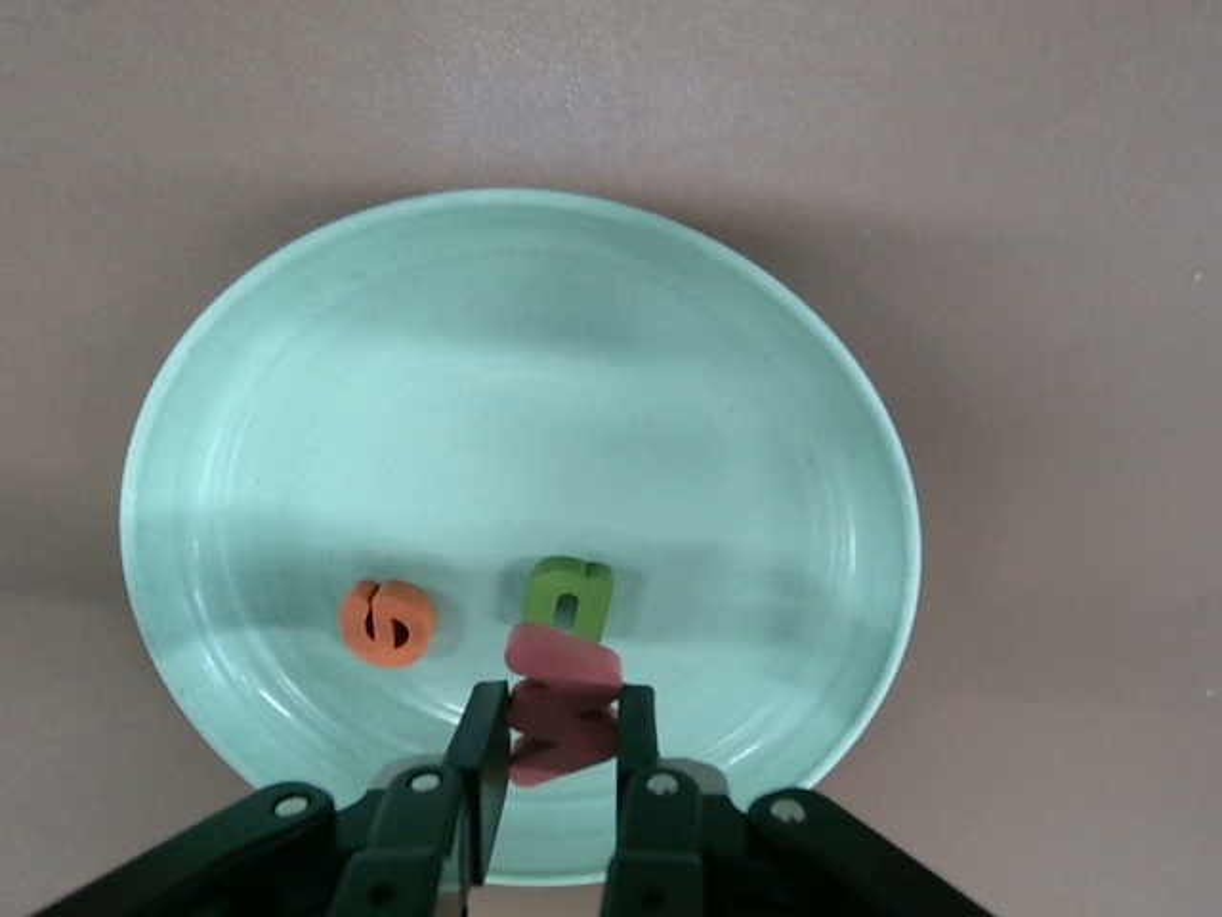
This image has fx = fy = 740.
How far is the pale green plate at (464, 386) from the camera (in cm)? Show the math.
Real span ~ 18.8 cm
Edge pixels: (123, 496), (913, 496)
Apparent span = 913 - 123 = 790 px
Depth = focal length * real span / apparent span = 740 * 18.8 / 790 = 17.6 cm
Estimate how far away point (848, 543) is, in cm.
19.6
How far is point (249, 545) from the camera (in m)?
0.200
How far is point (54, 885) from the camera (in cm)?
26.2
